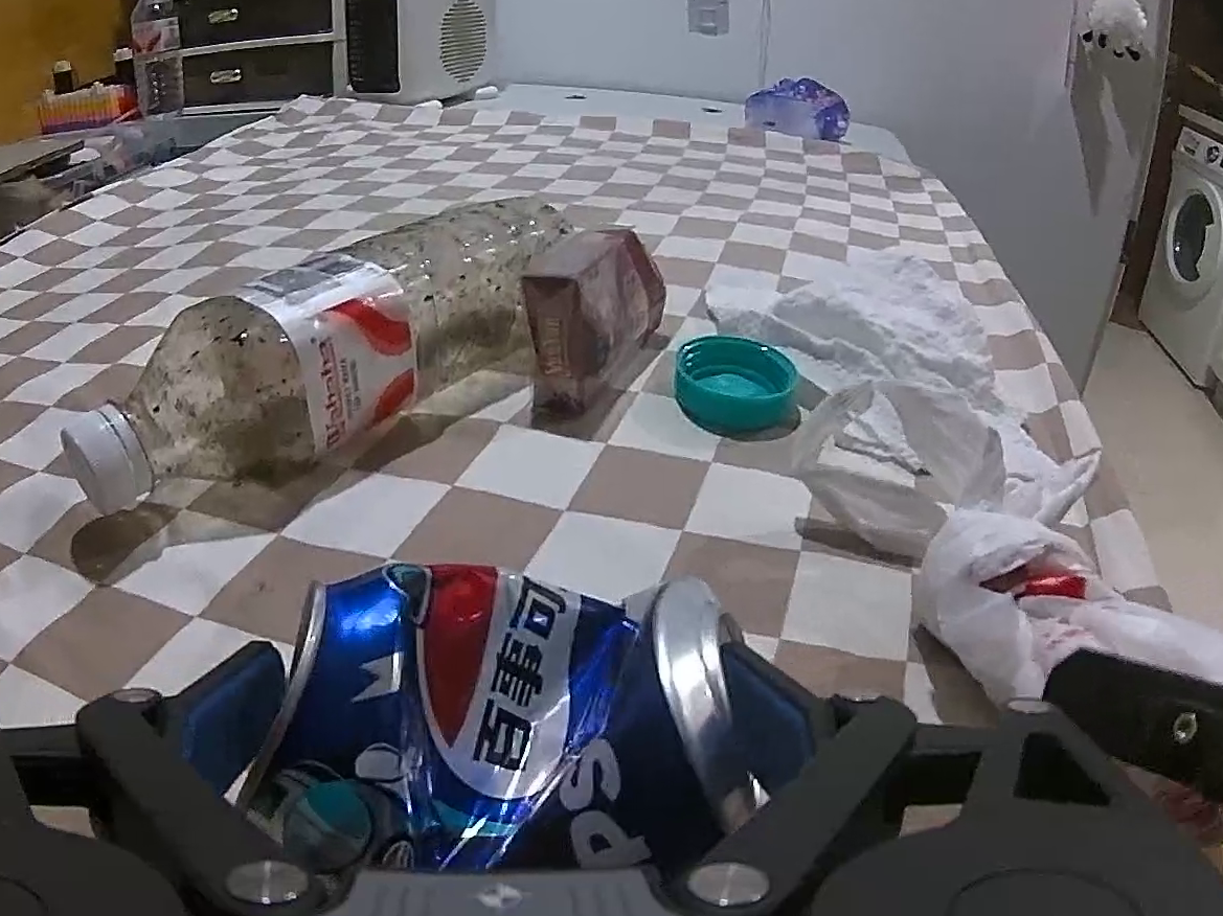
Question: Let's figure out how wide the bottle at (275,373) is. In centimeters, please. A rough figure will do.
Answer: 7cm, roughly.

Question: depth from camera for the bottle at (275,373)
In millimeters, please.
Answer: The bottle at (275,373) sits about 238mm away.

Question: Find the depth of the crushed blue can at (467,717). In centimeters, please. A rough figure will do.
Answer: That's 12cm.

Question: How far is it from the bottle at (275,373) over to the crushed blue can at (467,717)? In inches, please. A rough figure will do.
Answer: It comes to 6in.

